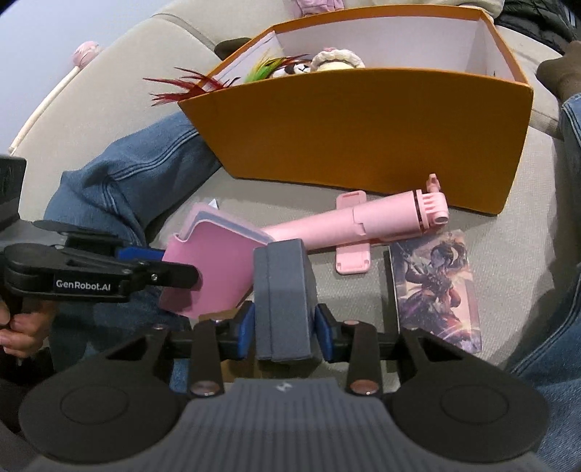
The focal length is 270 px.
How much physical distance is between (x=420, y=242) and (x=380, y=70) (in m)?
0.115

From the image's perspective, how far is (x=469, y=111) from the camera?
0.114 metres

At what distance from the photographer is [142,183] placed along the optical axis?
0.905 ft

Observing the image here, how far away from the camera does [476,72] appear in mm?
221

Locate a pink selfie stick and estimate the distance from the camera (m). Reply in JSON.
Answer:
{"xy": [363, 222], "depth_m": 0.184}

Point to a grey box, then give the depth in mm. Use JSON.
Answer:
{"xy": [283, 298], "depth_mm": 139}

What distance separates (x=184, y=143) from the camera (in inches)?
11.68

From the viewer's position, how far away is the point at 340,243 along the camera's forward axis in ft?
0.662

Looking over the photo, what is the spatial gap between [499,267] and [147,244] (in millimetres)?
403

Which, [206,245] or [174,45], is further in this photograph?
[174,45]

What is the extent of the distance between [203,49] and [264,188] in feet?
1.162

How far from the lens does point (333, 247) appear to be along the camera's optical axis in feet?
0.745

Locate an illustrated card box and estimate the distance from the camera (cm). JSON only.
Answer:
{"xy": [436, 287], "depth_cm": 15.8}

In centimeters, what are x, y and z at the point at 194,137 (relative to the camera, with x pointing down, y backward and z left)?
(-13.9, -30.4, 11.8)

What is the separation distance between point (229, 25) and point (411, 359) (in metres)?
0.612

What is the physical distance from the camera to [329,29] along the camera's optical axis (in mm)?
268

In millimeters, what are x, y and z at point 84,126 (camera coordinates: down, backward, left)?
(-199, -312, 332)

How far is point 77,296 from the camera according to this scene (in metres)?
0.111

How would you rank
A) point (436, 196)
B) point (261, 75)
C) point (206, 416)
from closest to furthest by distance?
point (206, 416) < point (436, 196) < point (261, 75)

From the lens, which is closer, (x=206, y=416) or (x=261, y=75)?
(x=206, y=416)

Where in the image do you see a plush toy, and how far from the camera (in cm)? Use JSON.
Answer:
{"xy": [338, 62], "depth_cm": 23.7}
